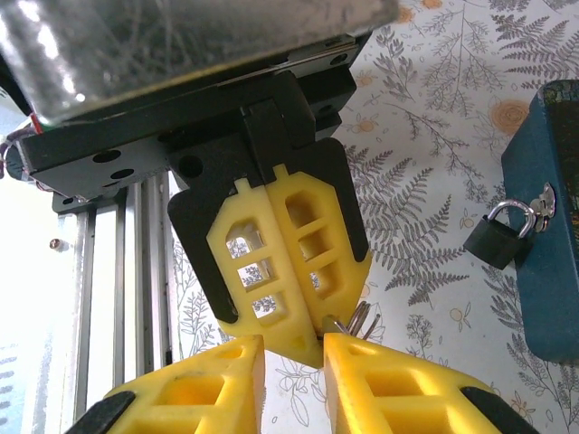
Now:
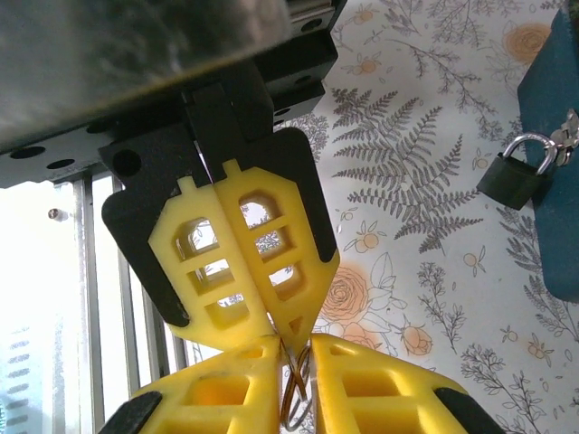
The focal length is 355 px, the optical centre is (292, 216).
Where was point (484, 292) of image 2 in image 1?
[469, 347]
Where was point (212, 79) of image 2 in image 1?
moved
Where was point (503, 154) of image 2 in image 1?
[488, 216]
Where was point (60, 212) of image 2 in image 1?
[61, 242]
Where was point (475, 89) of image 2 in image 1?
[463, 154]
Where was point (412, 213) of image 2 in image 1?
[403, 266]
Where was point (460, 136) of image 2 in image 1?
[448, 197]
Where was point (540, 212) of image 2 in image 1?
[522, 273]
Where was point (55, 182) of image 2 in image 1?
[60, 212]
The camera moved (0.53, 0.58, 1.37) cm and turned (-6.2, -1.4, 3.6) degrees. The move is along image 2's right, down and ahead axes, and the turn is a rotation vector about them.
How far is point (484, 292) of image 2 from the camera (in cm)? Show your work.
Same point in image 1: (469, 347)
Lens distortion: small
Without the rotation = (469, 347) rotated by (6.2, 1.4, -3.6) degrees = (481, 295)
Shift in x = 481 − 484 = -3 px, too small to triangulate
Depth ≈ 22.9 cm
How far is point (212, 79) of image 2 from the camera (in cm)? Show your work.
Same point in image 1: it moved, so can't triangulate
Depth ≈ 8.1 cm
